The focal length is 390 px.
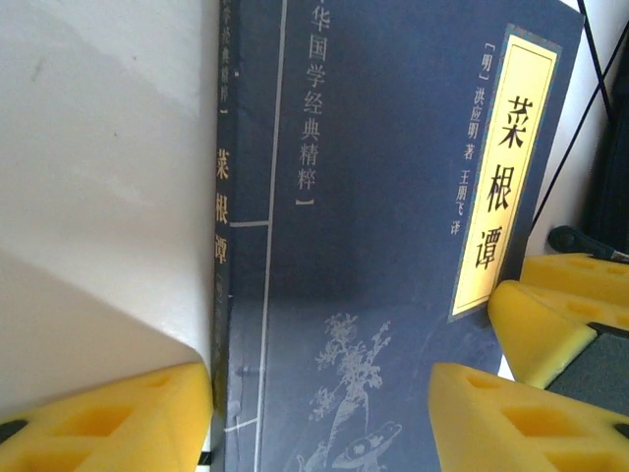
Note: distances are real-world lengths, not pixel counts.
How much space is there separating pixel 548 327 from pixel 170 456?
117 mm

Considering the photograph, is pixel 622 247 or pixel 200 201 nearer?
pixel 200 201

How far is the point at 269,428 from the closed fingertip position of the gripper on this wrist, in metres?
0.02

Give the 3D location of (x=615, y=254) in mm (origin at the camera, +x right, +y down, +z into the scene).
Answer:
(140, 7, 177)

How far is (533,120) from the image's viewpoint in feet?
0.44

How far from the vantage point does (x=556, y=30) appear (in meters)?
0.13

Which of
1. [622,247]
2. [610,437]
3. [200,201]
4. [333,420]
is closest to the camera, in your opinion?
[610,437]

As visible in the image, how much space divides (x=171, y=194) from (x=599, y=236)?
21.8 centimetres

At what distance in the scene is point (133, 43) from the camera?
0.07 m

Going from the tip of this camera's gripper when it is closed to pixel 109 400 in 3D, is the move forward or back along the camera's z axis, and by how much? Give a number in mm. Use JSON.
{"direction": "back", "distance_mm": 22}

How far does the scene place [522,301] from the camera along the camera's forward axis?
13.7 cm

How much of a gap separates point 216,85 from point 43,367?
62mm

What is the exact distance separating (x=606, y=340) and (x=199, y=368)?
115 mm

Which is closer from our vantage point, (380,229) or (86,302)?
(86,302)

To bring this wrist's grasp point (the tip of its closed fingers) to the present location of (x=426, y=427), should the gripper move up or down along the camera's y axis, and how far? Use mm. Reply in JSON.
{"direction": "down", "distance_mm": 34}

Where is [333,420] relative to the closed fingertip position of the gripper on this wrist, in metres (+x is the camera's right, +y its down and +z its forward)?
(0.004, 0.016, 0.014)

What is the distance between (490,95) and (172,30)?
0.09 meters

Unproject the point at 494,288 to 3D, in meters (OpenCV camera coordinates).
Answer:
(0.071, 0.019, 0.150)

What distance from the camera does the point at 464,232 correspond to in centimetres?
12.5

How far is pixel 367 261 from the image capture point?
100 millimetres

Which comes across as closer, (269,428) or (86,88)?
(86,88)

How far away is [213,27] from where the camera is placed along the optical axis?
0.241ft

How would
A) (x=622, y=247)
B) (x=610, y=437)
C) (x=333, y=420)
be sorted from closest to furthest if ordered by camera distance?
1. (x=610, y=437)
2. (x=333, y=420)
3. (x=622, y=247)

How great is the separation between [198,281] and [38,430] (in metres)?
0.04

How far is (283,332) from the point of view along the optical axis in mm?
89

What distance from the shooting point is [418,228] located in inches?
4.32

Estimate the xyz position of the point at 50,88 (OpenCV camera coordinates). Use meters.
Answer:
(-0.042, -0.024, 0.061)
